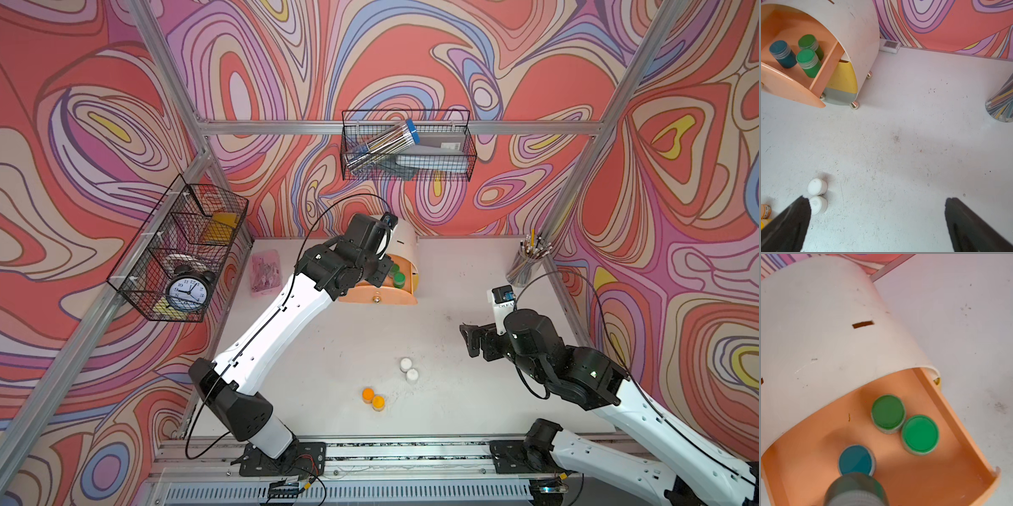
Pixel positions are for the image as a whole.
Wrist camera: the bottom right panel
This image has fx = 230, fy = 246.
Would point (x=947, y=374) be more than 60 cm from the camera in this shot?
no
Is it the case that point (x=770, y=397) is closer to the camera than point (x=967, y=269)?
yes
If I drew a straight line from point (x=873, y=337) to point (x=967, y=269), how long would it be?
41.7 cm
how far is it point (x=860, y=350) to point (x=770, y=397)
8.9 cm
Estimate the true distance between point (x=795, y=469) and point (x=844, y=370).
12.4 cm
